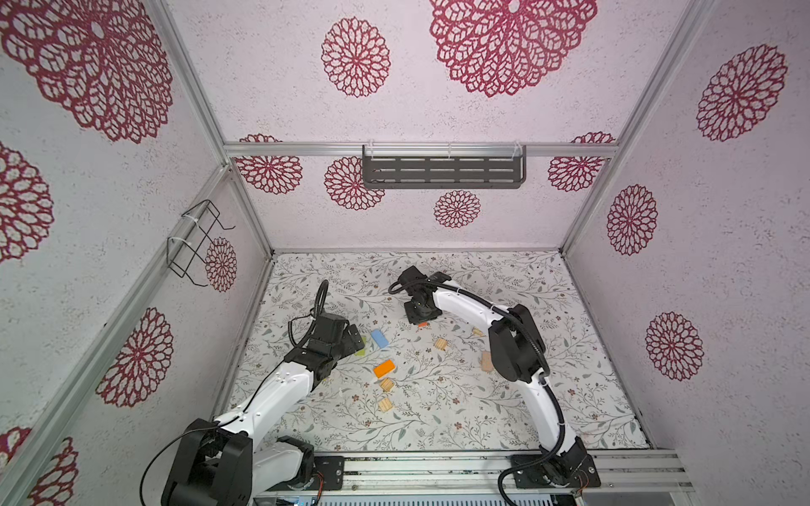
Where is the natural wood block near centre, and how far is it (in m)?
(387, 384), 0.884 m
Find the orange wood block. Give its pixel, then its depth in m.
(380, 370), 0.926 m
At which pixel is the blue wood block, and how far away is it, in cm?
(381, 339), 98.3 cm
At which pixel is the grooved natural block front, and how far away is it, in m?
(385, 404), 0.851 m
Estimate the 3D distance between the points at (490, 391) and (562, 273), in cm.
56.6
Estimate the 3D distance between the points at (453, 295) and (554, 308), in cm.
55.2
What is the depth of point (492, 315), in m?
0.615
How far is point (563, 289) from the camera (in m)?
1.124
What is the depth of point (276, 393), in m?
0.519
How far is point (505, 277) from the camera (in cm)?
115.7
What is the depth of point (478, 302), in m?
0.656
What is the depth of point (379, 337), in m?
0.991
